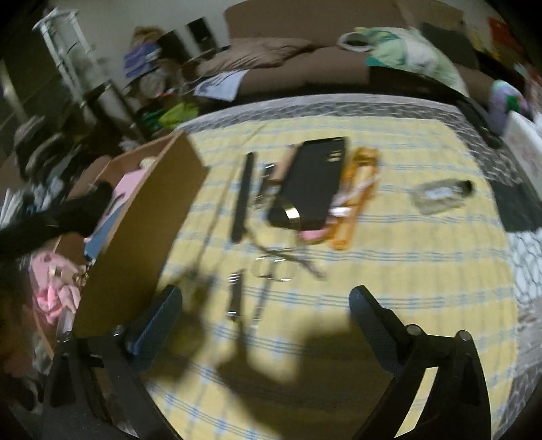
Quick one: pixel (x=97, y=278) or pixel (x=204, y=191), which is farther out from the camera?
Pixel (x=204, y=191)
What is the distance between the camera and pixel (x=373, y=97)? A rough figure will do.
About 37 centimetres
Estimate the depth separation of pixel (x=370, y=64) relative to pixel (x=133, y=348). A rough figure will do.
About 48 centimetres
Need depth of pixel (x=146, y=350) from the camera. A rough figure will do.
About 6 centimetres
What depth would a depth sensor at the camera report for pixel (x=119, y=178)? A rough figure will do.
About 36 centimetres
